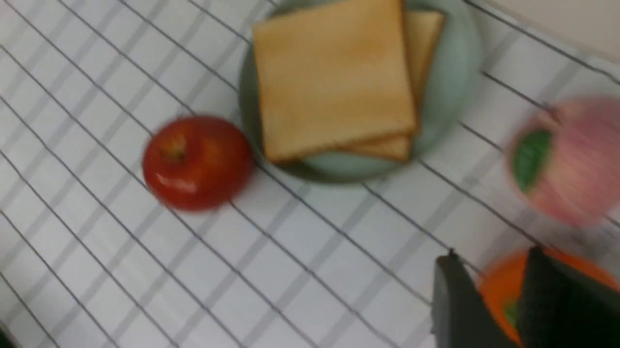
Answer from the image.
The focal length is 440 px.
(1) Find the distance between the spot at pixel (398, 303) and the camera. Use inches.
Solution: Roughly 12.6 inches.
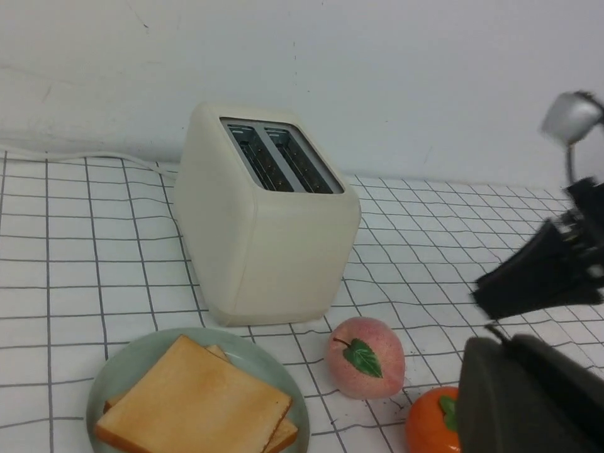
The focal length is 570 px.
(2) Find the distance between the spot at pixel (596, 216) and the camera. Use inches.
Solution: Roughly 13.0 inches.
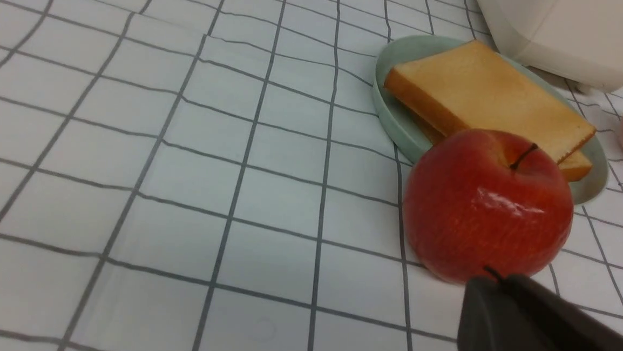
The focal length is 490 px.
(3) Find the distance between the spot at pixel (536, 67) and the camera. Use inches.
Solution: Roughly 17.6 inches.
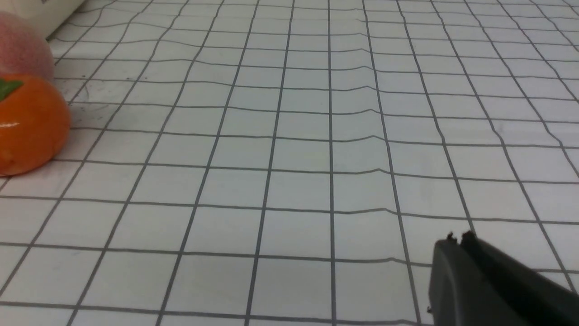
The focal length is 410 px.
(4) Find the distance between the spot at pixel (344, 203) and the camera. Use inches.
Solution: Roughly 11.6 inches.
